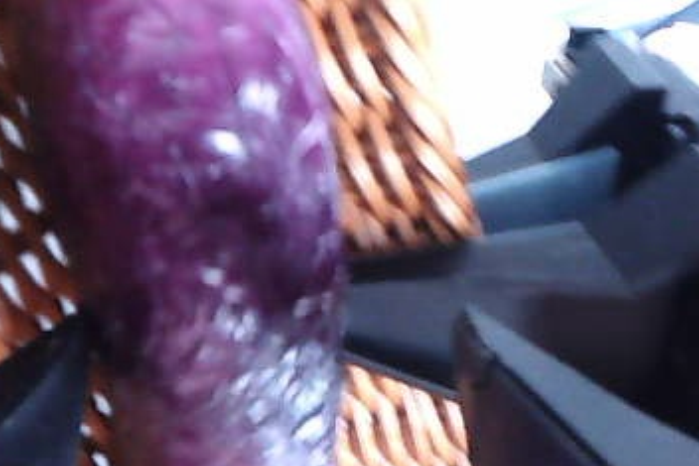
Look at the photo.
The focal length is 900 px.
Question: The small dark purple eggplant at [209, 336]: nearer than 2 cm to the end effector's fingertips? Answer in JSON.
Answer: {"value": false}

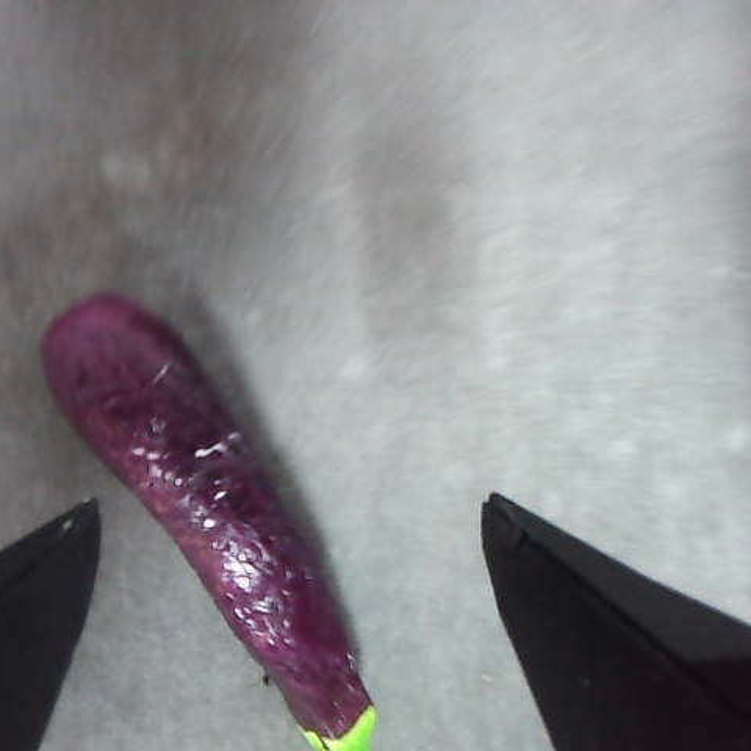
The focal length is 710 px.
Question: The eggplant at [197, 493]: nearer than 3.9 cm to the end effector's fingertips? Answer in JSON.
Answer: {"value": false}

